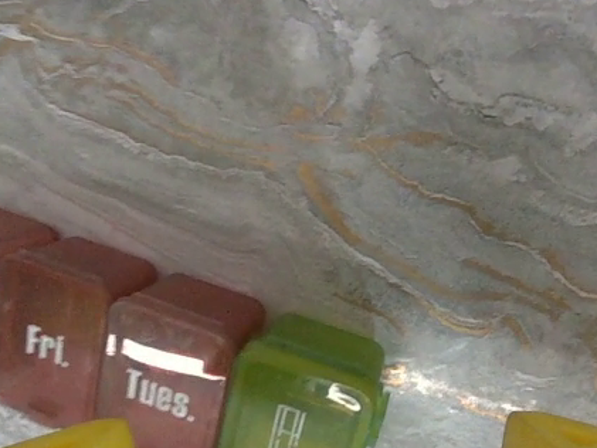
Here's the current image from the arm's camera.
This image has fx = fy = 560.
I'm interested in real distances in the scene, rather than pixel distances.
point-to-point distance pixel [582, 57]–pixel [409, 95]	32 mm.
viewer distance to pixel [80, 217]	139 mm.
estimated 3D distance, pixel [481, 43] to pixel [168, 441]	102 mm.
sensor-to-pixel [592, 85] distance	99 mm.
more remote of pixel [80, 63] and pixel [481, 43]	Pixel [80, 63].
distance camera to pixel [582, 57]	99 mm.
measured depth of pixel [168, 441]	117 mm.
